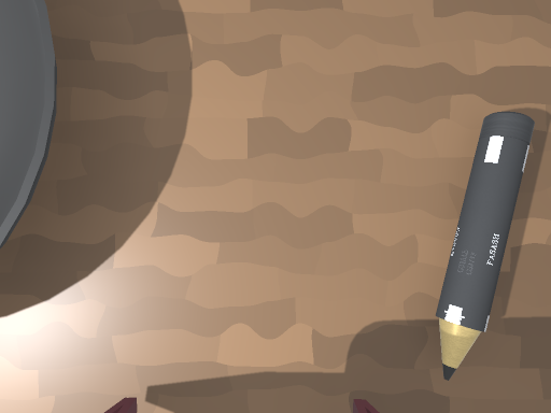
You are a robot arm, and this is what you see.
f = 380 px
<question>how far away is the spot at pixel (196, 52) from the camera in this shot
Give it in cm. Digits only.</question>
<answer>16.8</answer>
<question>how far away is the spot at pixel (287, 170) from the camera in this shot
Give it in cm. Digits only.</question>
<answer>16.5</answer>
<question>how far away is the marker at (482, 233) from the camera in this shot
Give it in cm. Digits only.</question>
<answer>14.6</answer>
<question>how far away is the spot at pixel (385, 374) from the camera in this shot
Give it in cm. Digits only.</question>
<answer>15.9</answer>
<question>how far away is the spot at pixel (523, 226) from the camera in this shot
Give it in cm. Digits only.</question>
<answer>16.4</answer>
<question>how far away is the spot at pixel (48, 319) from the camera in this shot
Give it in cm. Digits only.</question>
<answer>15.9</answer>
